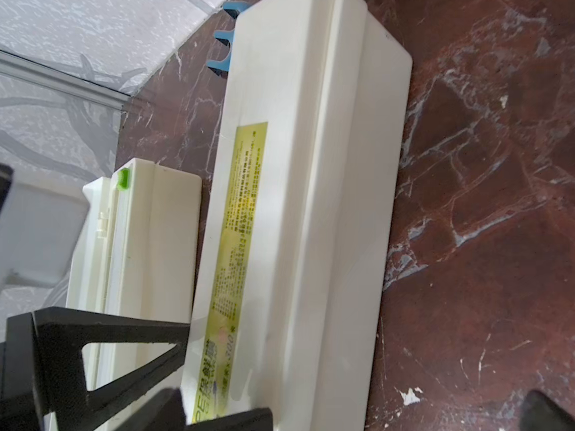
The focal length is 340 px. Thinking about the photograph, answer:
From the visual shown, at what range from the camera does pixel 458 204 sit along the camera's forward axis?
0.594 feet

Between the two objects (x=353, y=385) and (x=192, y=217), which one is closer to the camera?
(x=353, y=385)

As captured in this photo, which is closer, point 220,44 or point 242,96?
point 242,96

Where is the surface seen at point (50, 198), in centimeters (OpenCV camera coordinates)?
(-7.0, -0.5, 11.7)

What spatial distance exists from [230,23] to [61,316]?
14.59 inches

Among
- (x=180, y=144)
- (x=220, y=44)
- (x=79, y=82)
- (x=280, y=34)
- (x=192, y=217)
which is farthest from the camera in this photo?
(x=79, y=82)

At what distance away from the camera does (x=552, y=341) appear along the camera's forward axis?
13.8 centimetres

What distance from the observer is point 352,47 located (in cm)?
17.4

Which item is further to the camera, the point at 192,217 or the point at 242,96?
the point at 192,217

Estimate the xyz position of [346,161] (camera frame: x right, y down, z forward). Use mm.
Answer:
(33, -27, 180)

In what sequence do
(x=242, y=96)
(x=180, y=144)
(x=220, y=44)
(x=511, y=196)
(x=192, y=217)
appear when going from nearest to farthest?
(x=511, y=196) < (x=242, y=96) < (x=192, y=217) < (x=220, y=44) < (x=180, y=144)

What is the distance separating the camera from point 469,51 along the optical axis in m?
0.186

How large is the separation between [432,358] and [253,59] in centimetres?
19.1

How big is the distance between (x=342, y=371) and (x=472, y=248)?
0.320ft

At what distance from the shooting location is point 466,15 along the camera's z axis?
19.0cm

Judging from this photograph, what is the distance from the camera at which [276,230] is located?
167mm

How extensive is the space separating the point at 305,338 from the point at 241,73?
0.147 meters

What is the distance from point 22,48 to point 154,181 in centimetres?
50.3

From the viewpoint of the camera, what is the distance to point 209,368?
0.640ft

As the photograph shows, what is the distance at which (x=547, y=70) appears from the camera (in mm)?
151

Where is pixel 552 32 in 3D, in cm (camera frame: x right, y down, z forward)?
(13.5, -8.8, 15.2)

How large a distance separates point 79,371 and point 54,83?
29.30 inches

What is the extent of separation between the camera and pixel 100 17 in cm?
59.9
